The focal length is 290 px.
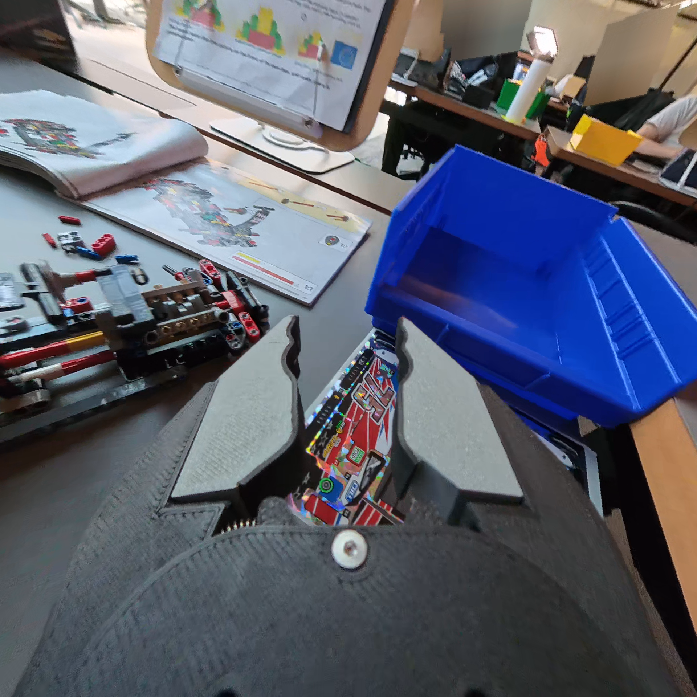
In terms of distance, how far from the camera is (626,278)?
273mm

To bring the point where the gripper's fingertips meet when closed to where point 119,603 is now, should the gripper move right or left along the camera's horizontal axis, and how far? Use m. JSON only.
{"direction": "left", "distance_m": 0.036}

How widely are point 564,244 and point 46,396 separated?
1.744 feet

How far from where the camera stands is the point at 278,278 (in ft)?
0.898

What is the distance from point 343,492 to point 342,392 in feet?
0.220

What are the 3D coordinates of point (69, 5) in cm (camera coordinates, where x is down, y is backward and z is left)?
(-361.8, -308.9, 295.0)

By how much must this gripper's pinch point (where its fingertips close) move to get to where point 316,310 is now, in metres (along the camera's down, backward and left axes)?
(-0.020, -0.110, 0.029)

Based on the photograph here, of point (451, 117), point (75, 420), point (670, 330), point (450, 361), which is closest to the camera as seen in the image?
point (450, 361)

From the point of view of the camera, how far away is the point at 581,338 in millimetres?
285

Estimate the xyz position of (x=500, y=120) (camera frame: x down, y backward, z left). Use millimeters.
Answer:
(-931, -1195, -620)

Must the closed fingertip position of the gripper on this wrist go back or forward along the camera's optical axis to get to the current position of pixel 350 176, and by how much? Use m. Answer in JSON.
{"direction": "forward", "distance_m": 0.345}

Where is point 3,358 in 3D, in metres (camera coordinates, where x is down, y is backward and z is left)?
(0.005, -0.145, 0.171)

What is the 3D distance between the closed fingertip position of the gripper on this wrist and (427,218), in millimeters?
276

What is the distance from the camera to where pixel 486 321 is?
1.033 feet

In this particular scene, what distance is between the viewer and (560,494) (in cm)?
6.2

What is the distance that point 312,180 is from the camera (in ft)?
1.503

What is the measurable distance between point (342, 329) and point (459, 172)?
293mm

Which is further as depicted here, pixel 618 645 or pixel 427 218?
pixel 427 218

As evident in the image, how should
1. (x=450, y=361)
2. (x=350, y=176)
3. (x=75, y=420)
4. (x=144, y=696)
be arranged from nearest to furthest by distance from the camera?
(x=144, y=696), (x=450, y=361), (x=75, y=420), (x=350, y=176)

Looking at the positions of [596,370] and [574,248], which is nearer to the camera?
[596,370]

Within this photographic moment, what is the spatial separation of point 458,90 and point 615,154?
0.757 m

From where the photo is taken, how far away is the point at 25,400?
5.91 inches

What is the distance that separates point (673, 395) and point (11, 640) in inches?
13.73

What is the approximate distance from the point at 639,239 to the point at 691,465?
0.768ft

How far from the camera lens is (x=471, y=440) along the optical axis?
7.5cm

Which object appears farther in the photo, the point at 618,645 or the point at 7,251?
the point at 7,251

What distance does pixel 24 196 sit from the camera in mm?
271
